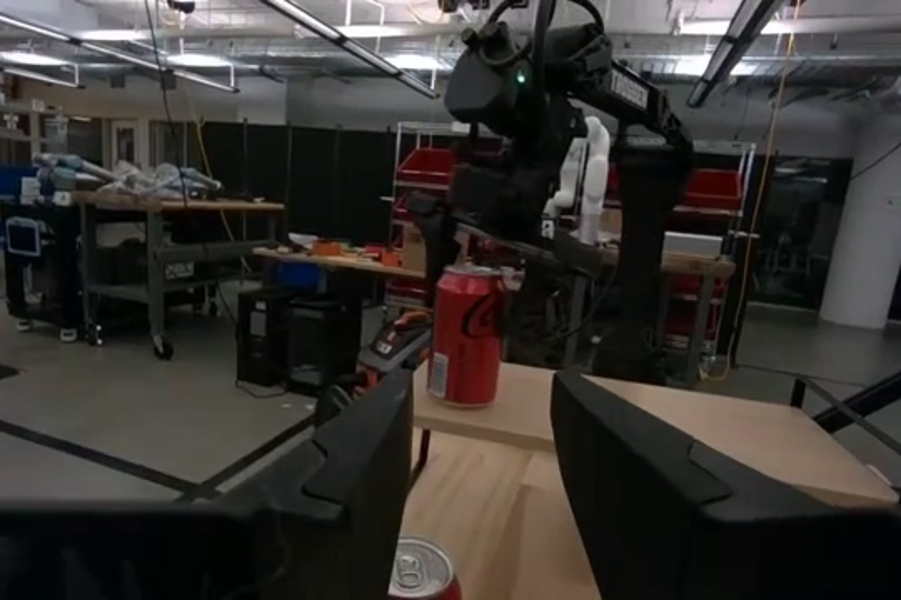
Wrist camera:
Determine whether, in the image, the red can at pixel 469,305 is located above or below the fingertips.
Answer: above
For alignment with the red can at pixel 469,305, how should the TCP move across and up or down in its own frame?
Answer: 16 millimeters right / 106 millimeters down
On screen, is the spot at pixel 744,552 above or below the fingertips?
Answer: below
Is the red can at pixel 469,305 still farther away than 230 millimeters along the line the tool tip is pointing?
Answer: yes
